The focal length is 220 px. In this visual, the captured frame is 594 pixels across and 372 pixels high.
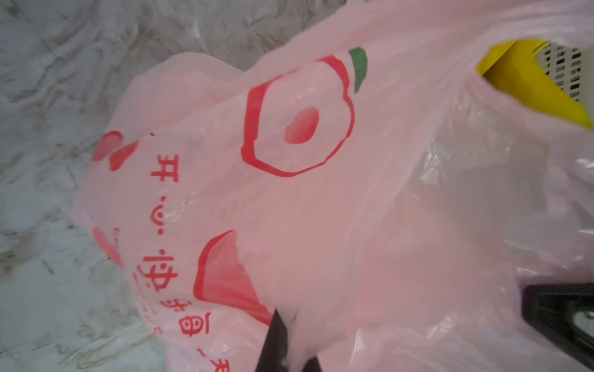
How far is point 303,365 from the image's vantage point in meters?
0.062

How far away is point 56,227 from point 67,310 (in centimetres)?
8.0

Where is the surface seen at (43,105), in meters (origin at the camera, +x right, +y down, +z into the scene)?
(-0.259, -0.078, 0.218)

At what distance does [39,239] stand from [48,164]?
0.071m

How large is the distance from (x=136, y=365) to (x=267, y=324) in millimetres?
190

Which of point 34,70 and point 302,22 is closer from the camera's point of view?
point 34,70

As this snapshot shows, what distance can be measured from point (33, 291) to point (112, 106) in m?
0.190

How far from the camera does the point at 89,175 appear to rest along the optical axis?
0.626ft

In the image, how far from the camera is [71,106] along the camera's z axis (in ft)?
0.737

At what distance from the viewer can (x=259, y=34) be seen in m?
0.285

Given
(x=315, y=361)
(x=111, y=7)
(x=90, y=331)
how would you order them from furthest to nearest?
1. (x=111, y=7)
2. (x=90, y=331)
3. (x=315, y=361)

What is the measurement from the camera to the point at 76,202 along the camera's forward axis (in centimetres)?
18.9

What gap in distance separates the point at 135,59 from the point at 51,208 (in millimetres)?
170

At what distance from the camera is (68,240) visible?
217mm

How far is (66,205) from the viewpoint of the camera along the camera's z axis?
8.57 inches

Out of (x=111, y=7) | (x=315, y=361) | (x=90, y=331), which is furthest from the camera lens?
(x=111, y=7)

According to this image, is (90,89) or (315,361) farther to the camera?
(90,89)

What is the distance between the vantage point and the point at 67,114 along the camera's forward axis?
223 millimetres

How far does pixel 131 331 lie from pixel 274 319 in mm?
243

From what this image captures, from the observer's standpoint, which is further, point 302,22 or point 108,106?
point 302,22

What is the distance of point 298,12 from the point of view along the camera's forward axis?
30.2 centimetres

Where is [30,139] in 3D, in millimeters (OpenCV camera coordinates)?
(-268, -44, 213)

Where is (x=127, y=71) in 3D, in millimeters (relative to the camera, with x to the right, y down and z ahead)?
(-188, -118, 241)
